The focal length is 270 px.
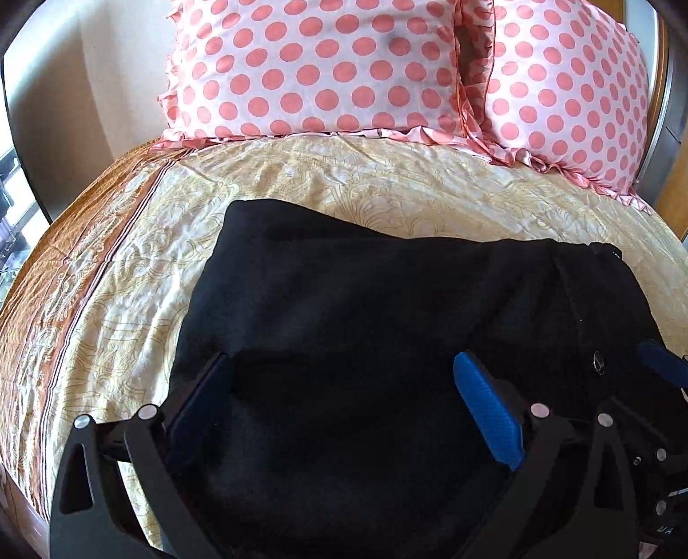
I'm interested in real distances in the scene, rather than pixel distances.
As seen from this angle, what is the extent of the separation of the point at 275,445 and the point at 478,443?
8.0 centimetres

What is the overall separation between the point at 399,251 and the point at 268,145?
0.27 metres

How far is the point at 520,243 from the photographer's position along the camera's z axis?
0.14m

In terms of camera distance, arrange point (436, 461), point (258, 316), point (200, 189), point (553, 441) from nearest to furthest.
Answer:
point (553, 441) < point (436, 461) < point (258, 316) < point (200, 189)

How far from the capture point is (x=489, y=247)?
0.13 metres

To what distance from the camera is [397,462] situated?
0.08 m

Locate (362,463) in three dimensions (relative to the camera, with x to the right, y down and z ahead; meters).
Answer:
(0.007, 0.067, 0.083)

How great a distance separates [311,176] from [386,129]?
0.479 feet

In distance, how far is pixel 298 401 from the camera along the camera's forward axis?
0.10 metres

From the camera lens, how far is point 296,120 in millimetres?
307

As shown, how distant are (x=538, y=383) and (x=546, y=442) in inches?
2.05

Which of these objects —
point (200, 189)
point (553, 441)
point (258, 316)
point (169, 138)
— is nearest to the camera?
point (553, 441)

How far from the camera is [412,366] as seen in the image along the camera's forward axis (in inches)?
4.01

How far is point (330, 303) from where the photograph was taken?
111 mm

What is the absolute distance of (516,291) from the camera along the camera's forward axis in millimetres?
115

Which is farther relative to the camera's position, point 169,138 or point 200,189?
point 169,138

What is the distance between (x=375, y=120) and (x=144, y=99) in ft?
1.62

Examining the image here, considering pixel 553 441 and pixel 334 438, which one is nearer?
pixel 553 441

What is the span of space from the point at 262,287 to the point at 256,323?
1.7 centimetres

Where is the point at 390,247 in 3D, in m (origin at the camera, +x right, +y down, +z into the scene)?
(0.022, -0.015, 0.126)

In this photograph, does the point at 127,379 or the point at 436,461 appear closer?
the point at 436,461

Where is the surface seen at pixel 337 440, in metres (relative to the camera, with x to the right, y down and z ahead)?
(-0.002, 0.059, 0.088)

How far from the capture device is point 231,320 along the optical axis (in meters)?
0.11
